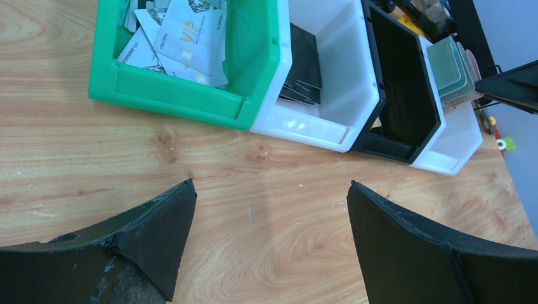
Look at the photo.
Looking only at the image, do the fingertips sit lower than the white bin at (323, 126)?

Yes.

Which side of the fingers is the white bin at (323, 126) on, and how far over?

For the white bin at (323, 126): 0.050 m right.

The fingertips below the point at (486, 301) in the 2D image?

No.

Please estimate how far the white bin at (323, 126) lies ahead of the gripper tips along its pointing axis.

About 0.111 m along the axis.

